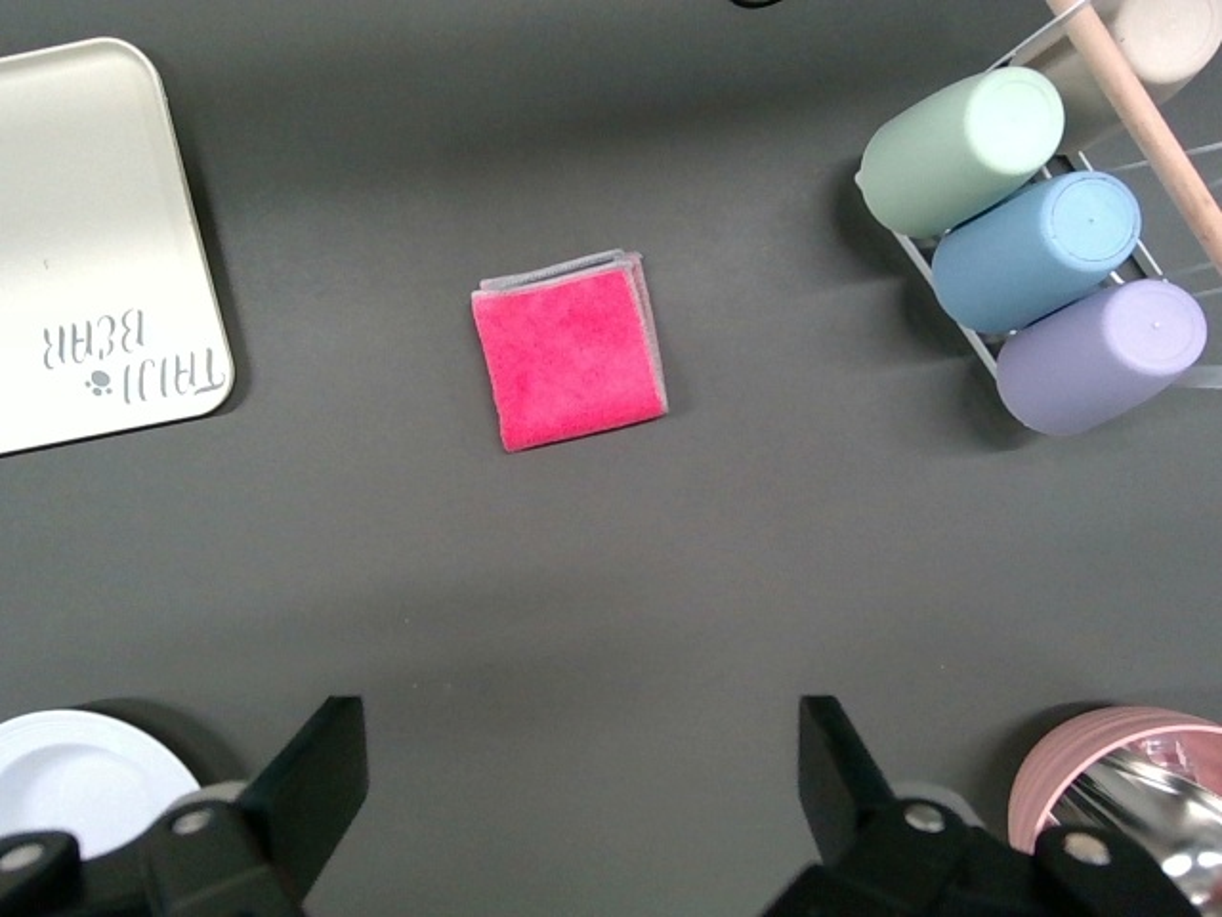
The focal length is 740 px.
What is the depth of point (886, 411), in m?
0.54
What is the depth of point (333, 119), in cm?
52.3
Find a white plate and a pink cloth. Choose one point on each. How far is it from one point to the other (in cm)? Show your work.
White plate: at (111, 333), depth ≈ 54.4 cm
Pink cloth: at (566, 329), depth ≈ 51.8 cm
Offset across the image ≈ 34.0 cm
Depth offset = 54.4 - 51.8 = 2.6 cm
Distance = √(offset across the image² + depth offset²) = √(34.0² + 2.6²) = 34.1 cm
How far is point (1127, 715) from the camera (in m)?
0.51
